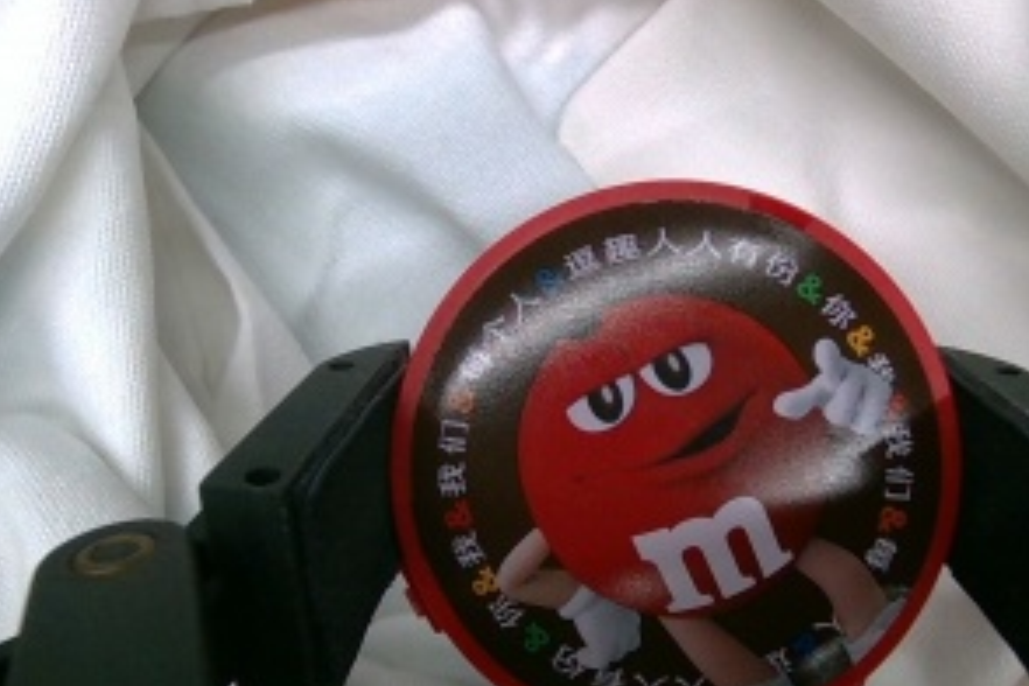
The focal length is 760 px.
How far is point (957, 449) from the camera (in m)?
0.082
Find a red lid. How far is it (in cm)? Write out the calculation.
Pixel: (680, 460)
Endpoints: (397, 465), (957, 465)
Apparent size = 957 - 397 = 560 px
Actual size: about 6.1 cm
Depth = focal length * actual size / apparent size = 760 * 6.1 / 560 = 8.3 cm
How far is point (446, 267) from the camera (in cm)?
16.2
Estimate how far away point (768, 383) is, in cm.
8.1
